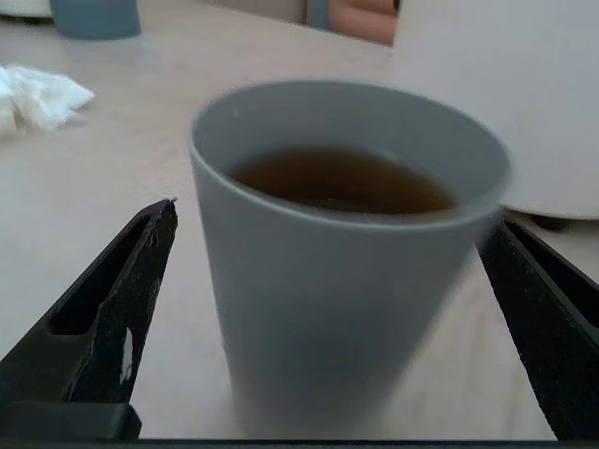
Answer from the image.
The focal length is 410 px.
[request] So is the point at (146,272) further from the camera than 6.6 centimetres, would you say? Write 1 for yes and 0 for no.
[reply] 1
[request] Could you work out the distance between the point at (265,291) and the point at (528,43)?
[reply] About 22 centimetres
[request] Guess how far the point at (27,18) is from the lens.
[reply] About 68 centimetres
[request] Compute the depth of the point at (265,291) in camera coordinates.
[reply] About 9 centimetres
[request] Using depth, how far is the point at (496,239) from the point at (146,272)?
[reply] About 9 centimetres
[request] what depth is the point at (68,24) at
[reply] About 59 centimetres
[request] Camera-to-point at (528,43) range?
[reply] About 22 centimetres
[request] How far off is the point at (496,239) from whoever took this picture?
[reply] About 11 centimetres
